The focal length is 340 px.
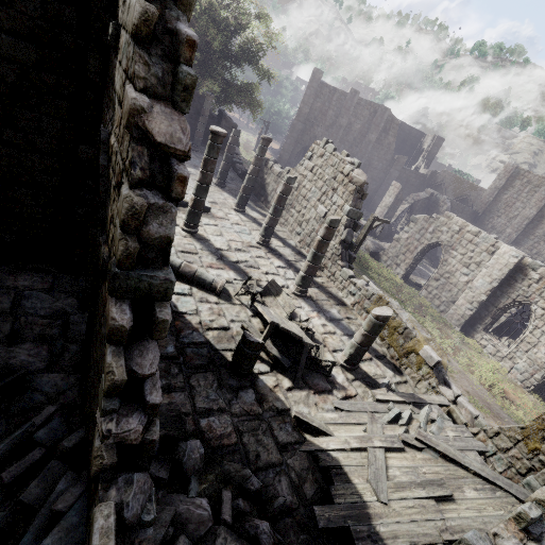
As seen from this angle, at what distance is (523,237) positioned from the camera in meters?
36.8

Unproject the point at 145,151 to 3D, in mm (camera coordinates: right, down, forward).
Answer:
(-1491, -1413, 4098)

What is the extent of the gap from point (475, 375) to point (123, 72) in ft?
63.4

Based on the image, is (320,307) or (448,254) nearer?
(320,307)

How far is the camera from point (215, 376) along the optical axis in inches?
313

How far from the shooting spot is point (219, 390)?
7.66 meters

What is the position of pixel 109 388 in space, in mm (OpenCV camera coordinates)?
(-1836, 1313, 3829)

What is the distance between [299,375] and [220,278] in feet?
15.0

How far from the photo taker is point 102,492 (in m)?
3.67

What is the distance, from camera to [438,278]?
77.4ft

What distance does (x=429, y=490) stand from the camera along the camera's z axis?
6627 mm

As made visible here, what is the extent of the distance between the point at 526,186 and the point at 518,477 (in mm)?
39003

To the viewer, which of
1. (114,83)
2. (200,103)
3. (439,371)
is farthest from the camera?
(200,103)

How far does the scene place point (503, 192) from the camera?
39.1 meters

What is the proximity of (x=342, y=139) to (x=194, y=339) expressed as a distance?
42.2 meters

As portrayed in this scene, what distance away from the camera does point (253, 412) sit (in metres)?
7.51

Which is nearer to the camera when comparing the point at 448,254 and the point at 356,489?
the point at 356,489

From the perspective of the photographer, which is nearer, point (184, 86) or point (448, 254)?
point (184, 86)

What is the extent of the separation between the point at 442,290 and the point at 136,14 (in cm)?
2370

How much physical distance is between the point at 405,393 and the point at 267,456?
194 inches

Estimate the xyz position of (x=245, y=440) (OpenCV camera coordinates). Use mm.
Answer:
(-543, 3455, 6840)

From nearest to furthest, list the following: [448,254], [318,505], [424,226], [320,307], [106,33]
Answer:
[318,505] < [106,33] < [320,307] < [448,254] < [424,226]

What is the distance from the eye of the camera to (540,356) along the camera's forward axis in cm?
1784
